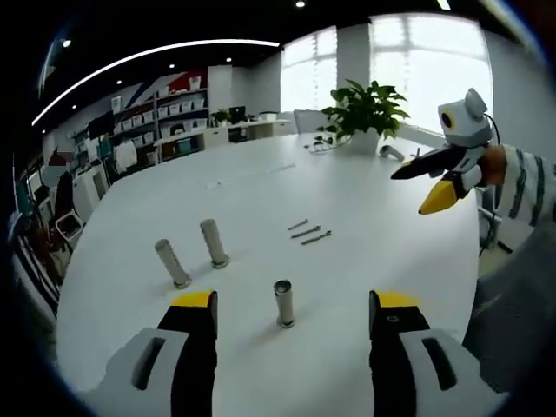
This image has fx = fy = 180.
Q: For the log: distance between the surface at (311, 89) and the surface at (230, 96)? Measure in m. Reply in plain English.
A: Going straight from the surface at (311, 89) to the surface at (230, 96) covers 2.84 meters.
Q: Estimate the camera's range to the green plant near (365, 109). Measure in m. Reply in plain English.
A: Along the camera's viewing axis, the green plant near (365, 109) is 0.68 meters out.
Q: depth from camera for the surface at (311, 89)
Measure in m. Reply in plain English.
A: Measured from the camera, the surface at (311, 89) is 3.00 meters away.
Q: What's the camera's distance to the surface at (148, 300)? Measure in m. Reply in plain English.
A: Seen from the camera, the surface at (148, 300) lies at a depth of 0.16 meters.
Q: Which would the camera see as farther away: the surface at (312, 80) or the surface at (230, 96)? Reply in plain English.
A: Of the surface at (312, 80) and the surface at (230, 96), the camera is farther from the surface at (230, 96).
